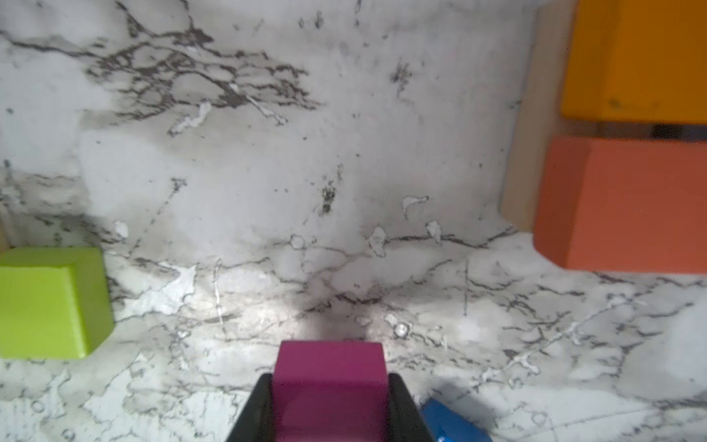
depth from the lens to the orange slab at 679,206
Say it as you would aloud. Eight centimetres.
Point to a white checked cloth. No white checked cloth visible.
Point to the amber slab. 694,41
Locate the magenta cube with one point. 329,413
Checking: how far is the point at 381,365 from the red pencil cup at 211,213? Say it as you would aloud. Not in this picture.
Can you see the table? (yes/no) Yes.
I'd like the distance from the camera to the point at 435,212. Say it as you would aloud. Eleven centimetres.
